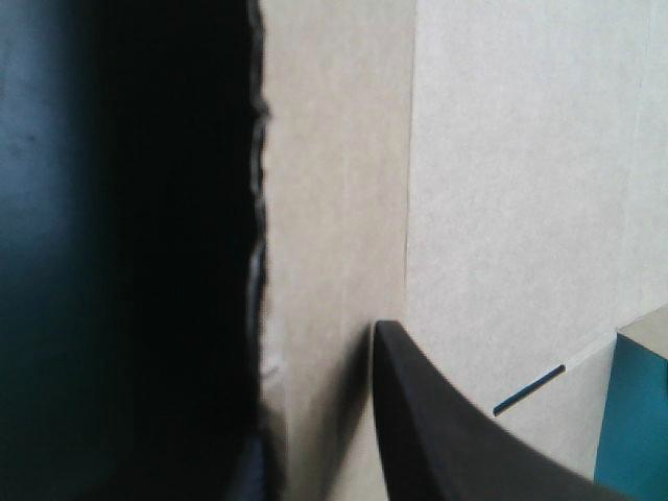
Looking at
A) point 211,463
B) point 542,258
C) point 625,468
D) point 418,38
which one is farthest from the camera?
point 625,468

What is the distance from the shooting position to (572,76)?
0.230 meters

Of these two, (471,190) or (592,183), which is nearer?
(471,190)

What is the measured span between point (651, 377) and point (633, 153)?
136 mm

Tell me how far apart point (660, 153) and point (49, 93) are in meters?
0.325

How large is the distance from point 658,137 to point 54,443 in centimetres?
32.9

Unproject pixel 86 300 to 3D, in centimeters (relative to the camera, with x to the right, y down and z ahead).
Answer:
(-4.8, 1.5, 10.3)

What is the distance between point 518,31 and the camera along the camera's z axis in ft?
0.650

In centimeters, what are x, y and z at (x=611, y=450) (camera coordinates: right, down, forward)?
(18.1, 14.6, 33.6)

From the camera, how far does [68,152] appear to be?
3.93 inches

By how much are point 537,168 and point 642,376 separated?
17.6 cm

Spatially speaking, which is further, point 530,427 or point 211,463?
point 530,427

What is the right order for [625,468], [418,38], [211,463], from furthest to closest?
1. [625,468]
2. [418,38]
3. [211,463]

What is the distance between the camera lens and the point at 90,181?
0.102 metres

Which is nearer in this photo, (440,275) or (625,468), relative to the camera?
(440,275)

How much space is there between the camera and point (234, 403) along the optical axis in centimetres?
8.2

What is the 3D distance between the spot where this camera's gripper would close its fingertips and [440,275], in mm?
85

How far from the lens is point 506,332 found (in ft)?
0.760

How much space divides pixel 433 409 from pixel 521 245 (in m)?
0.162

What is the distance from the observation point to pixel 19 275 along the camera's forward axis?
96 millimetres

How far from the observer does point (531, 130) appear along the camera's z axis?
216 millimetres

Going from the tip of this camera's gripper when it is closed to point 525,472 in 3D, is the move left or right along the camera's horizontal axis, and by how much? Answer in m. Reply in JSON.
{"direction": "right", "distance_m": 0.022}

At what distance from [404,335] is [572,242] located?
18.2 cm

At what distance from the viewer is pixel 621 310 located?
0.311 m

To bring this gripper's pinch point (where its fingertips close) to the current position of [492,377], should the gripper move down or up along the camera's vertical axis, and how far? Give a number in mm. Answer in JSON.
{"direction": "down", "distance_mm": 36}

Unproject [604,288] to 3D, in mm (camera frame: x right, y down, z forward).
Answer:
(154, 36, 291)

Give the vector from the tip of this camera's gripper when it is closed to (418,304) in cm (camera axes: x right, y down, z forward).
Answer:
(3.0, -0.3, 6.7)
